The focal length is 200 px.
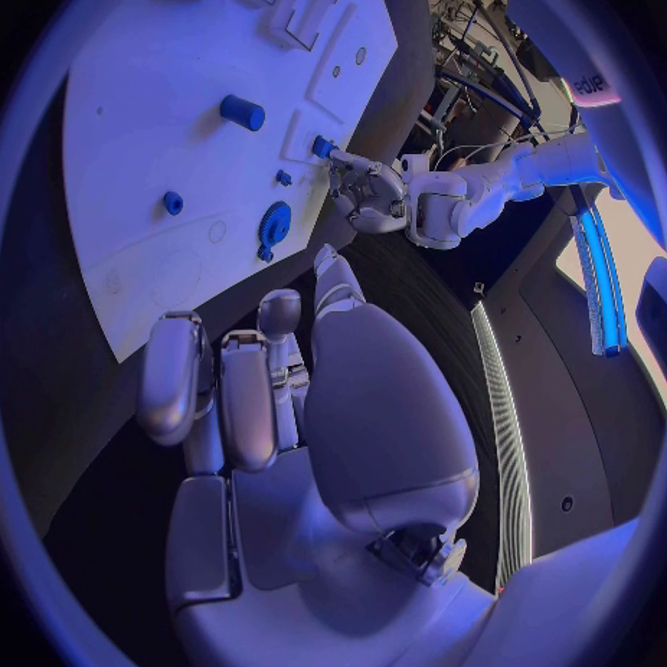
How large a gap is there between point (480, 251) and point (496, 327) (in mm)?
1055

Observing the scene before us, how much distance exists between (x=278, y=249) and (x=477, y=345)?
264.4cm

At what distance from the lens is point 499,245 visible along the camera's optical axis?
7.524ft

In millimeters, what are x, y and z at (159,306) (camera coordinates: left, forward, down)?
(187, 157, -23)

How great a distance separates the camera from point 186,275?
17.5 centimetres

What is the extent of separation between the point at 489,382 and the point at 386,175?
215.7 cm

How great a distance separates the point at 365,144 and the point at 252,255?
1.031ft

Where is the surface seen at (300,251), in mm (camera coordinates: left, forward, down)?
(75, 424, -150)

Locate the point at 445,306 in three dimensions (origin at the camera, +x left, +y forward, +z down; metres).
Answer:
(-1.365, 2.130, -0.263)

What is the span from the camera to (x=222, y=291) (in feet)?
0.833

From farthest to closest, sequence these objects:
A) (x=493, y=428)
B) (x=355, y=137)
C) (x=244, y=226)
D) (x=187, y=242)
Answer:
(x=493, y=428) → (x=355, y=137) → (x=244, y=226) → (x=187, y=242)

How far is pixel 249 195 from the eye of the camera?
194 mm

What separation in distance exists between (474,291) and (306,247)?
321.1 cm

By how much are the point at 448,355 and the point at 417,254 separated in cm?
141.0

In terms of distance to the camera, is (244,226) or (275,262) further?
(275,262)

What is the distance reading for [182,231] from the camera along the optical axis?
14.0 cm

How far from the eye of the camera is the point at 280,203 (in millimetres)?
245

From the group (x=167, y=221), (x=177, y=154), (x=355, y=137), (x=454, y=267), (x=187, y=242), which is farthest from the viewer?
(x=454, y=267)

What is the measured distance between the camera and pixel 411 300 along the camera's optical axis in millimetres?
1716

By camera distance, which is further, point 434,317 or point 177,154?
point 434,317

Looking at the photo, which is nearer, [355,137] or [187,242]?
[187,242]

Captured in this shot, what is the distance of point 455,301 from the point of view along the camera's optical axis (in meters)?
2.432

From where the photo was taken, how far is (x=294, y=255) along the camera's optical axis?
1.358ft
